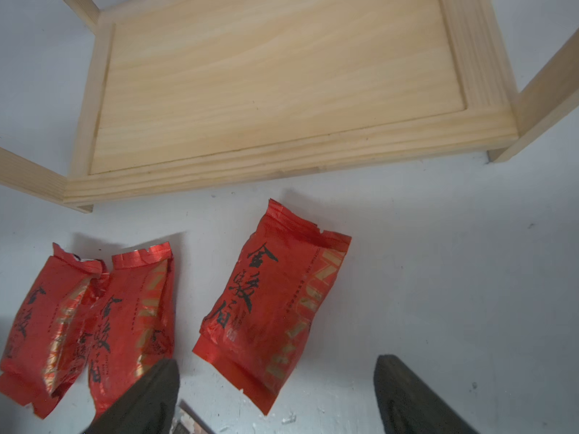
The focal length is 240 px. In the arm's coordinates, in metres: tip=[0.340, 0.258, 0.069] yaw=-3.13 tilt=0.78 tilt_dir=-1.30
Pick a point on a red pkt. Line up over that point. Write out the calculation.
Red pkt: at (256, 324)
Going straight down, the gripper lands at: (273, 351)
Error right in the image ≈ -0.008 m
Error up in the image ≈ 0.011 m
Image right, in the arm's axes = (cos(yaw), sin(yaw)) = (cos(-3.13), sin(-3.13)) = (-1.000, -0.012)
Image up, in the arm's axes = (-sin(yaw), cos(yaw)) = (0.012, -1.000)
Move = error right * image right + error up * image up = -0.008 * (-1.000, -0.012) + 0.011 * (0.012, -1.000) = (0.008, -0.011) m
Goal = tip + move = (0.340, 0.258) + (0.008, -0.011) = (0.348, 0.247) m
Length of the move = sqrt(0.008^2 + (-0.011)^2) = 0.014 m
Lined up before moving (within 0.02 m)? 0.014 < 0.02, so yes
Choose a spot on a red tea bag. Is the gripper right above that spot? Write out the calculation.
Red tea bag: at (133, 332)
Going straight down, the gripper lands at: (273, 351)
Error right in the image ≈ -0.084 m
Error up in the image ≈ 0.005 m
Image right, in the arm's axes = (cos(yaw), sin(yaw)) = (cos(-3.13), sin(-3.13)) = (-1.000, -0.012)
Image up, in the arm's axes = (-sin(yaw), cos(yaw)) = (0.012, -1.000)
Move = error right * image right + error up * image up = -0.084 * (-1.000, -0.012) + 0.005 * (0.012, -1.000) = (0.084, -0.004) m
Goal = tip + move = (0.340, 0.258) + (0.084, -0.004) = (0.424, 0.254) m
Length of the move = sqrt(0.084^2 + (-0.004)^2) = 0.084 m
Lined up (within 0.02 m)? 0.084 >= 0.02, so no
